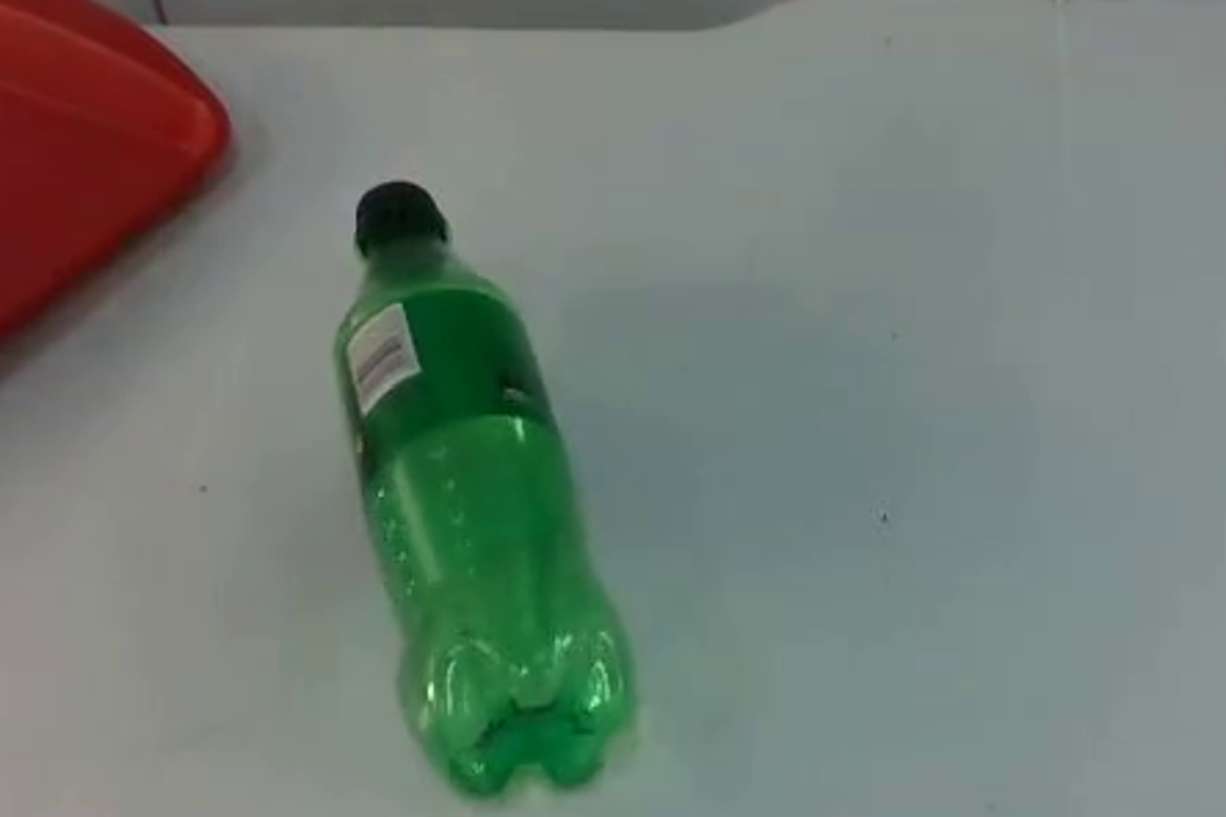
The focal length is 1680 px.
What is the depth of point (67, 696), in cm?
49.1
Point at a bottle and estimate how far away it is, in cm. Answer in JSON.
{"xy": [514, 680], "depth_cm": 43.4}
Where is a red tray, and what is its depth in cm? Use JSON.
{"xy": [53, 131], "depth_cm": 66.5}
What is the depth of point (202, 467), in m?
0.551
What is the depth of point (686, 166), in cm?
65.2
